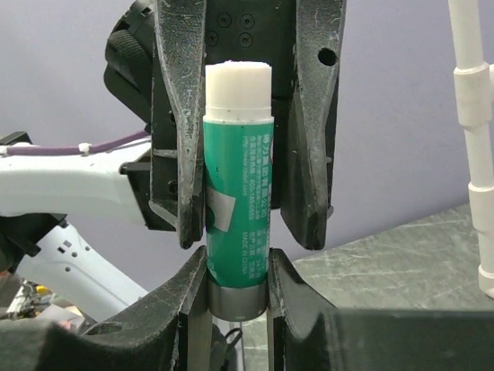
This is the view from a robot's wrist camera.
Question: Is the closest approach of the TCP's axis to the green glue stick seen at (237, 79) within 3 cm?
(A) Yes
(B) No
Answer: (B) No

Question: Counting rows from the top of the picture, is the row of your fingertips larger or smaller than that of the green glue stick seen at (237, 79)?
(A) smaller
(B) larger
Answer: (B) larger

